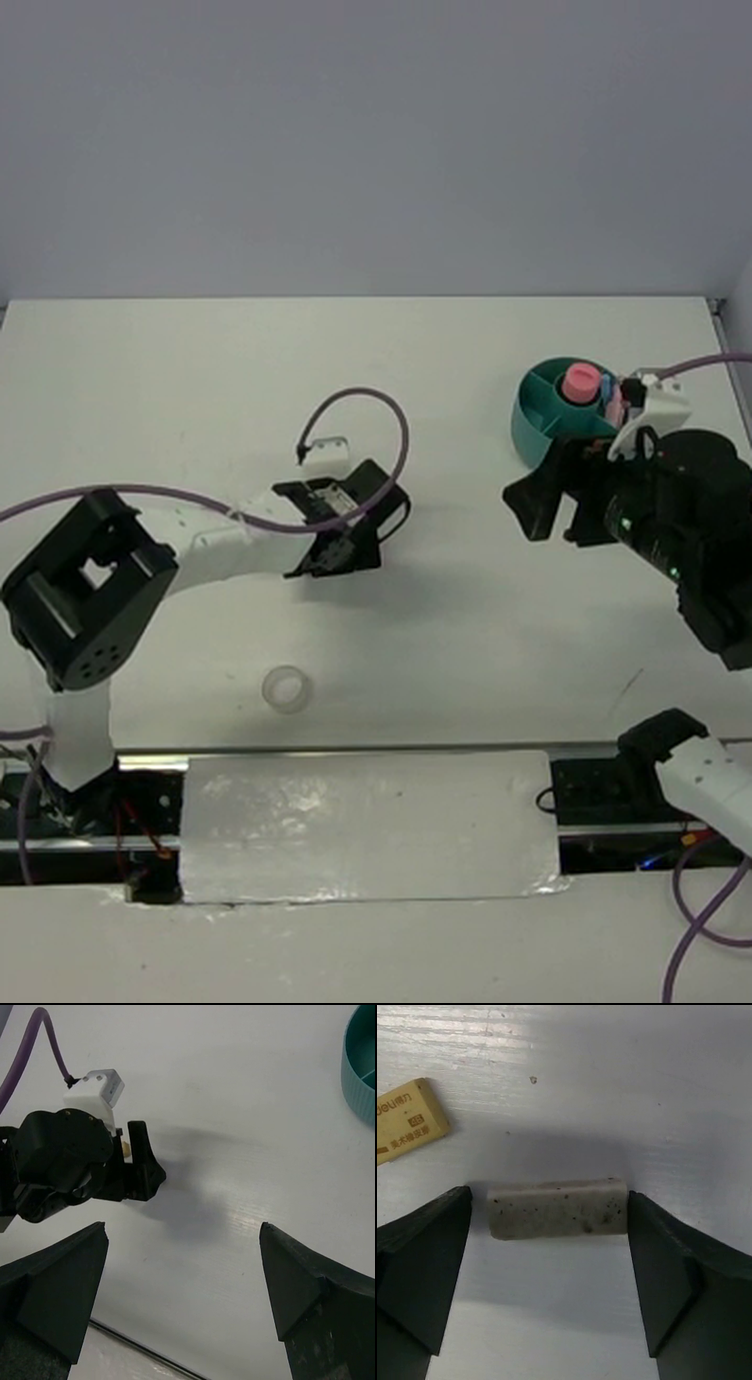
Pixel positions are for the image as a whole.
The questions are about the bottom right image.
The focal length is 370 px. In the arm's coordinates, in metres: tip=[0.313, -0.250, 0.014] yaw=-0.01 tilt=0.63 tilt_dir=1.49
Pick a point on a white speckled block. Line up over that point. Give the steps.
White speckled block: pixel (556, 1208)
Where the gripper would land: (546, 1197)
Error right in the image ≈ 0.004 m
Error up in the image ≈ -0.003 m
Image right, in the arm's axes = (cos(yaw), sin(yaw)) = (cos(-0.01), sin(-0.01)) = (1.000, -0.010)
Image up, in the arm's axes = (-sin(yaw), cos(yaw)) = (0.010, 1.000)
Move = error right * image right + error up * image up = 0.004 * (1.000, -0.010) + (-0.003) * (0.010, 1.000) = (0.004, -0.003) m
New position = tip + move = (0.313, -0.250) + (0.004, -0.003) = (0.317, -0.253) m
Distance to move = sqrt(0.004^2 + (-0.003)^2) = 0.005 m
Lined up already (within 0.02 m)? 0.005 < 0.02, so yes
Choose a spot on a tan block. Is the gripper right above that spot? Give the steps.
Tan block: pixel (395, 1122)
Where the gripper would land: (546, 1197)
Error right in the image ≈ -0.053 m
Error up in the image ≈ 0.031 m
Image right, in the arm's axes = (cos(yaw), sin(yaw)) = (cos(-0.01), sin(-0.01)) = (1.000, -0.010)
Image up, in the arm's axes = (-sin(yaw), cos(yaw)) = (0.010, 1.000)
Move = error right * image right + error up * image up = -0.053 * (1.000, -0.010) + 0.031 * (0.010, 1.000) = (-0.053, 0.032) m
New position = tip + move = (0.313, -0.250) + (-0.053, 0.032) = (0.260, -0.218) m
Distance to move = sqrt((-0.053)^2 + 0.032^2) = 0.062 m
Lined up (within 0.02 m)? 0.062 >= 0.02, so no
